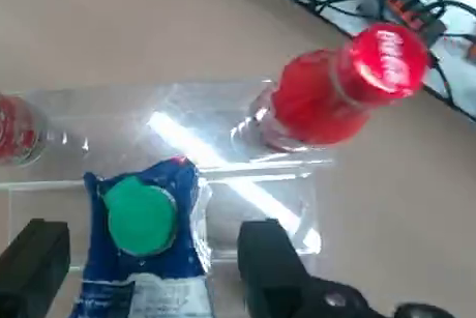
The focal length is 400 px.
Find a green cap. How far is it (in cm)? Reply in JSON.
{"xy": [141, 209], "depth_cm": 18.6}
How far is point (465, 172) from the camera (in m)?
0.459
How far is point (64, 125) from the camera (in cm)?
31.9
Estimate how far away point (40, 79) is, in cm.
48.4
